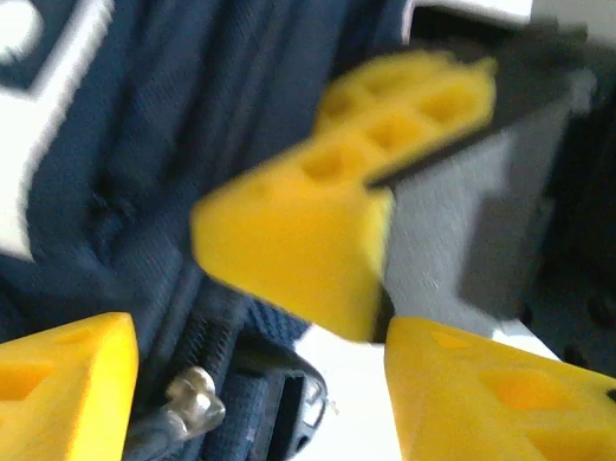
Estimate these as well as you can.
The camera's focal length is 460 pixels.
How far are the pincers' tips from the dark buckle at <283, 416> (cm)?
3.7

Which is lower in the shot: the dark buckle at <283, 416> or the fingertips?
the dark buckle at <283, 416>

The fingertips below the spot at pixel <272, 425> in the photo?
no

